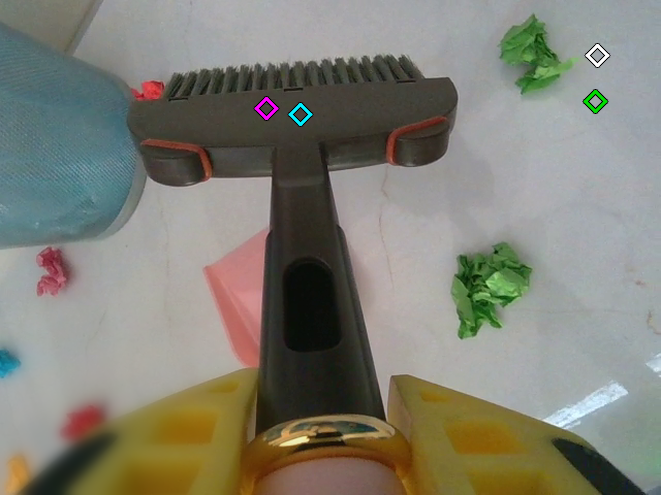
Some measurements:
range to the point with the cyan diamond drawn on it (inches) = 6
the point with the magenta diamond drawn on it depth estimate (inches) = 6
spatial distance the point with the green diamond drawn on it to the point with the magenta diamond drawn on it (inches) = 10
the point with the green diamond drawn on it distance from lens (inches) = 11
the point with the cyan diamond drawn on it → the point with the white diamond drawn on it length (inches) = 10
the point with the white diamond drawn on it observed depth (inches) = 11
